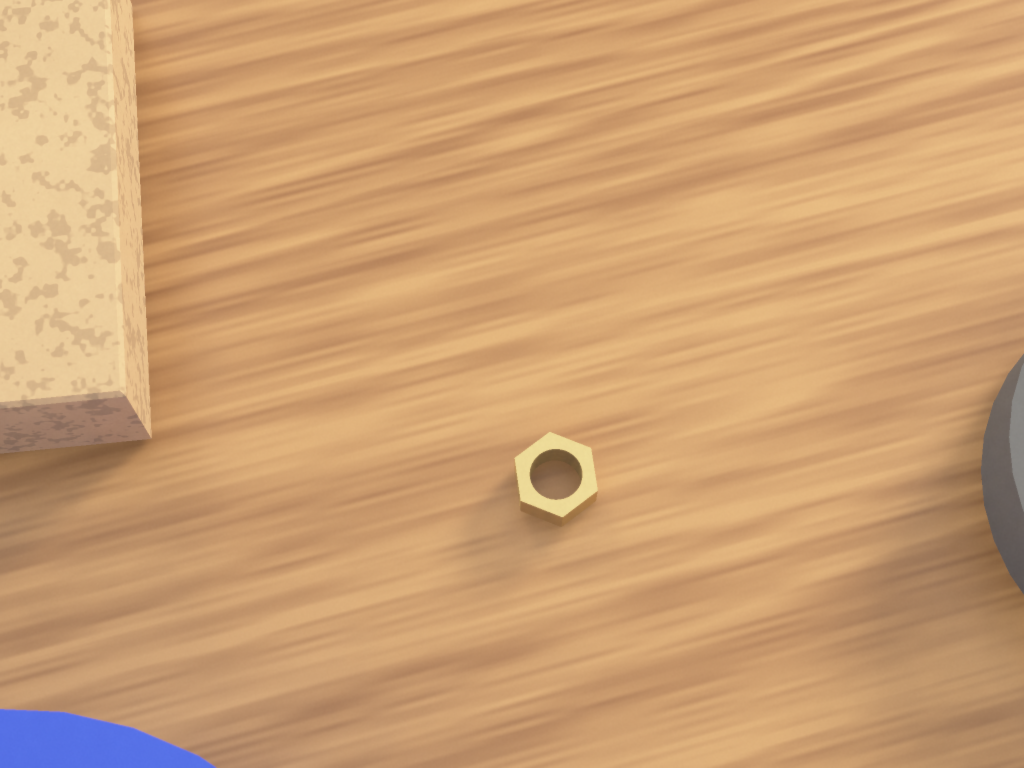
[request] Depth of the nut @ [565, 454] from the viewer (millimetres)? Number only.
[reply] 316
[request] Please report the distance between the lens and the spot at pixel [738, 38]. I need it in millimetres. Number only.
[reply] 346
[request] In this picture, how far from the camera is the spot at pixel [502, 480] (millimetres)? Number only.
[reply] 319
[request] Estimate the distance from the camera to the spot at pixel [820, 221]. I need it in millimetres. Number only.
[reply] 335
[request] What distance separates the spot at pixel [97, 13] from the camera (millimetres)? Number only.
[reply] 320
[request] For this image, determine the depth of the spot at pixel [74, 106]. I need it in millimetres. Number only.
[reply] 315
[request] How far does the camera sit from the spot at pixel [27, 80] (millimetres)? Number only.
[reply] 316
